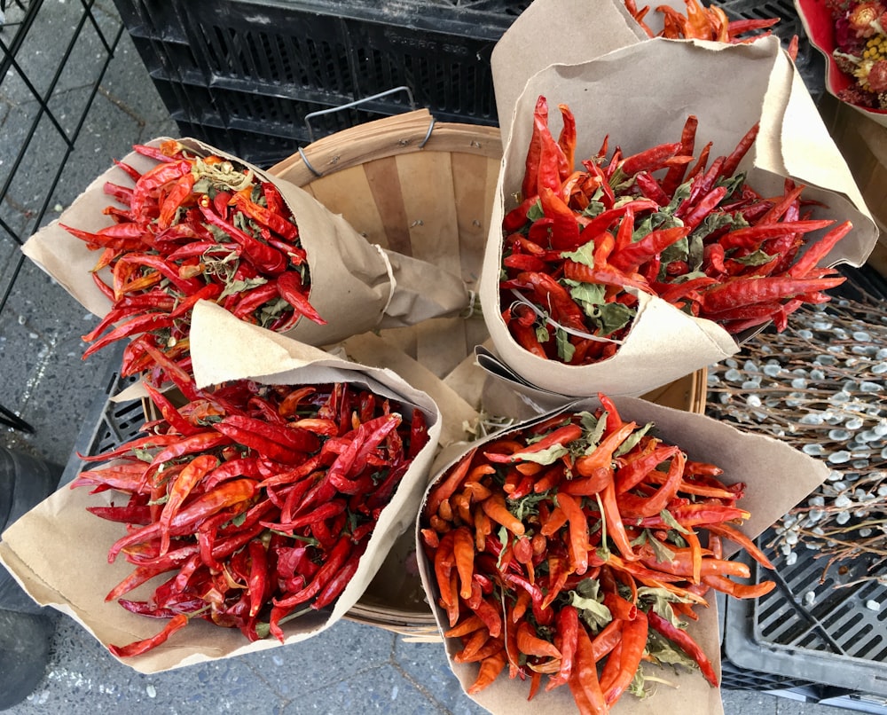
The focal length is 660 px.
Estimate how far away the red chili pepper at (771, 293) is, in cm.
80.4
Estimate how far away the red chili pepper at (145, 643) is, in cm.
80.7
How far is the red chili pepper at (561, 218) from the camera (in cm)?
82.1
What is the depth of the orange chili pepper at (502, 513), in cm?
80.6
